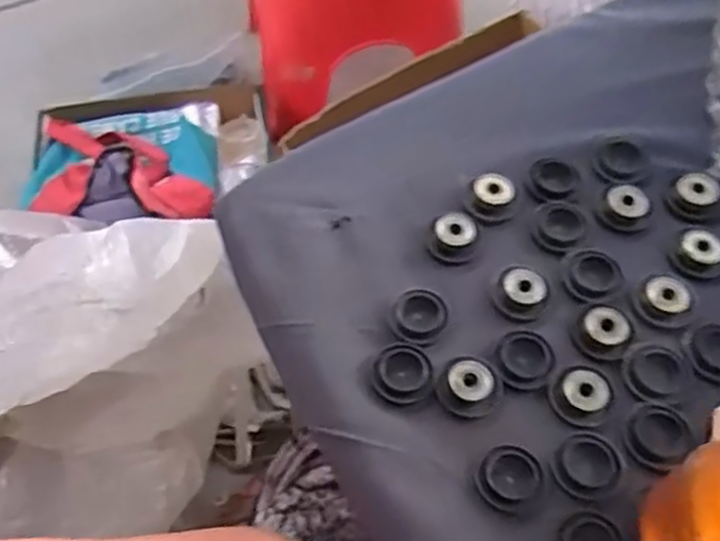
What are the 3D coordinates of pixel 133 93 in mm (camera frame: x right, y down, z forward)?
(-311, -243, 1057)

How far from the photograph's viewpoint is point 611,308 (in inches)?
16.87

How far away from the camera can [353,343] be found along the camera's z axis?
420 mm

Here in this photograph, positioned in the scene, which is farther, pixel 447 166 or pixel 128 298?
pixel 128 298

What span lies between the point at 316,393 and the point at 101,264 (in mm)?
255

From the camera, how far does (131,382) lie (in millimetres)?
674

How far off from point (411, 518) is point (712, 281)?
218mm

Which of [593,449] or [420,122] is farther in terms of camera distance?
[420,122]

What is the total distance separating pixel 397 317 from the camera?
427mm

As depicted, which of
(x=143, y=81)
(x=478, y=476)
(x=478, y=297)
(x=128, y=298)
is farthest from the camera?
(x=143, y=81)

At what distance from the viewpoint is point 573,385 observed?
403 millimetres

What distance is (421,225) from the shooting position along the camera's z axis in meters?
0.461

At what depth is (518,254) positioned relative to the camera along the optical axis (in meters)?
0.452

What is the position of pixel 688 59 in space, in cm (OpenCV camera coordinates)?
(21.8, -14.0, 53.6)

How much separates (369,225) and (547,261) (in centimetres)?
10.4

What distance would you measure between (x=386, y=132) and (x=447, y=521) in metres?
0.247

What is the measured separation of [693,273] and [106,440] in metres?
0.471

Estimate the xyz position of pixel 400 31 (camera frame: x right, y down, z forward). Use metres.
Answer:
(0.053, -0.321, 1.063)

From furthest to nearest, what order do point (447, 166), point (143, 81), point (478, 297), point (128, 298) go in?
point (143, 81), point (128, 298), point (447, 166), point (478, 297)

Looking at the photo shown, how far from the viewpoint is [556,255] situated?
0.452 meters

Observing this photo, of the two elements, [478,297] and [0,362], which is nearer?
[478,297]

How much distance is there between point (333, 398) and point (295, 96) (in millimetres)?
742

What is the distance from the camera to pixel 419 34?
1084mm
